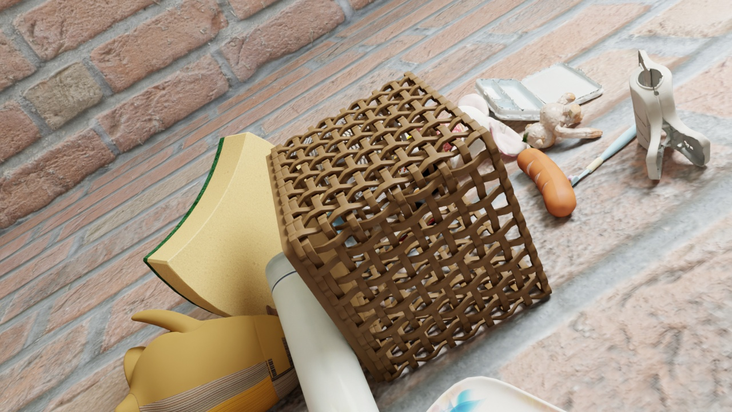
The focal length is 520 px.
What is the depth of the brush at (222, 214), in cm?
78.7
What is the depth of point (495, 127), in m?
0.802
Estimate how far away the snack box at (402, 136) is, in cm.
101.0
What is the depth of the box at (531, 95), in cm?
96.8
